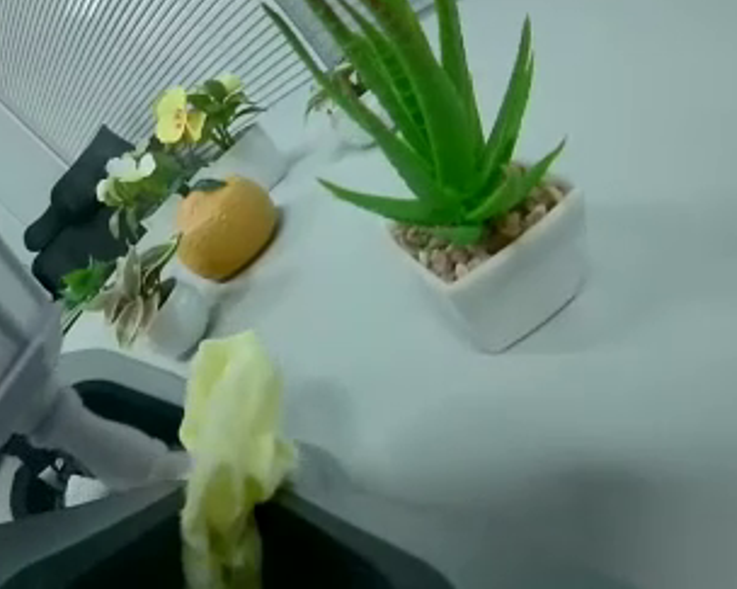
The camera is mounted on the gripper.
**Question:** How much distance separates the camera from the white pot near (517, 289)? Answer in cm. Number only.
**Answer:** 11.1

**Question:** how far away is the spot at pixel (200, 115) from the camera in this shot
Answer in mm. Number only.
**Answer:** 310

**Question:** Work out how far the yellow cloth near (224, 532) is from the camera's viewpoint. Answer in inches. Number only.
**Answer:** 3.2

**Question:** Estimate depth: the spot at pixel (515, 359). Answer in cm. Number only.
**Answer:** 13.6

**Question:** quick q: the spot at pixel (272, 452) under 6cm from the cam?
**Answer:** No.

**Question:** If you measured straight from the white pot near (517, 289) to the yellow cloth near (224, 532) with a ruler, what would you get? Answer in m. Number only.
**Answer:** 0.105

